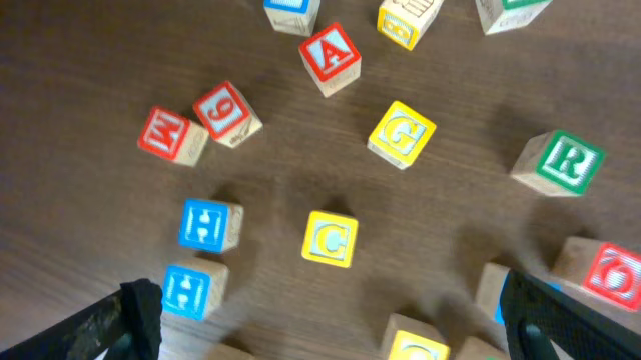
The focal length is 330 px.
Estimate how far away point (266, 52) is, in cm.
24.7
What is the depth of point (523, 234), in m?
0.218
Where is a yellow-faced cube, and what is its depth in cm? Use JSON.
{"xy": [333, 228], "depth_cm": 20.1}
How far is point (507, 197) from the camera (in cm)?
22.1
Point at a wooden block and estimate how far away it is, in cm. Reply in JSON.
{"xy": [223, 110], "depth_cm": 21.5}
